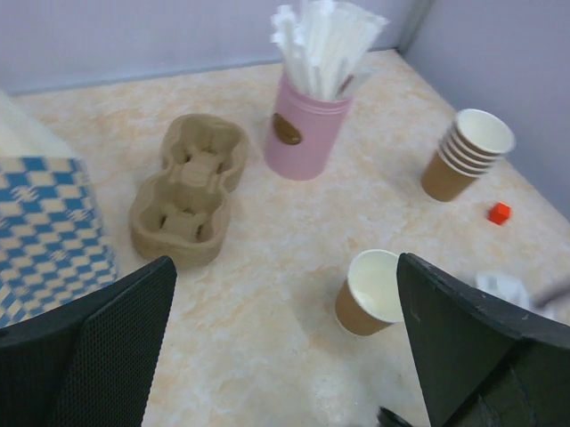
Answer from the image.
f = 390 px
(1) Need depth of the spot at (387, 59) from the camera. [millimetres]
Solution: Somewhere near 903 mm.
(2) At what distance from the camera does the spot at (188, 367) appear, in millimetres?
Solution: 419 mm or so.
(3) Need to know how much deeper the spot at (382, 348) is than the spot at (419, 300). [millimetres]
Solution: Just about 355 mm.
(4) Give me the depth of the spot at (214, 170). [millimetres]
Solution: Maybe 524 mm.
(5) Find the distance between the spot at (383, 278) and the camera. [millimetres]
Solution: Somewhere near 472 mm.
